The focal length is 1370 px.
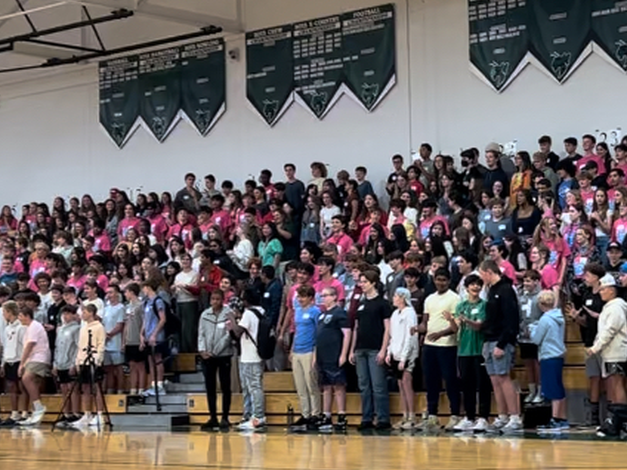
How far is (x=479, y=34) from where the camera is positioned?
2039cm

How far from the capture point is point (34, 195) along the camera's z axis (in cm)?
2732

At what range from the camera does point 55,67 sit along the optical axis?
2702 cm

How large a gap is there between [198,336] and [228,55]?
8431 mm

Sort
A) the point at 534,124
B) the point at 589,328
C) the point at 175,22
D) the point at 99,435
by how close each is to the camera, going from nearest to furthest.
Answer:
1. the point at 589,328
2. the point at 99,435
3. the point at 534,124
4. the point at 175,22

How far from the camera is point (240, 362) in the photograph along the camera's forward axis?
15.8 m

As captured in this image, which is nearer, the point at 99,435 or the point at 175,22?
the point at 99,435

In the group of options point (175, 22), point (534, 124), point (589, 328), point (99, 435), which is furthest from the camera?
point (175, 22)

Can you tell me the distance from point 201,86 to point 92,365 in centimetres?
806

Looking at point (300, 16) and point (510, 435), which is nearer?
point (510, 435)

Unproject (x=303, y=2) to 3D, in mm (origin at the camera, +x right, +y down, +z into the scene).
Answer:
(-153, -3855, 22818)

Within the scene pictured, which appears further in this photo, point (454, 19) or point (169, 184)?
point (169, 184)

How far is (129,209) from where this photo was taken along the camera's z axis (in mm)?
23202

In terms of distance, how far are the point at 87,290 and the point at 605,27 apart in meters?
7.89

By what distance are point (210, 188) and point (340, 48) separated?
10.1 feet

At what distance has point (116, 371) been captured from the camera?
18.4 m

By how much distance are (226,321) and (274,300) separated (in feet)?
3.48

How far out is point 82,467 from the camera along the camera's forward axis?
1148 cm

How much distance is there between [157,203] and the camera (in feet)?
74.7

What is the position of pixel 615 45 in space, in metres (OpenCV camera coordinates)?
(4.19, -2.64, 18.71)

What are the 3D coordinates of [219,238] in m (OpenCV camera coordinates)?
(-1.31, 0.05, 19.84)

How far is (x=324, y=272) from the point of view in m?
16.3

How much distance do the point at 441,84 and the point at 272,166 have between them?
370 cm
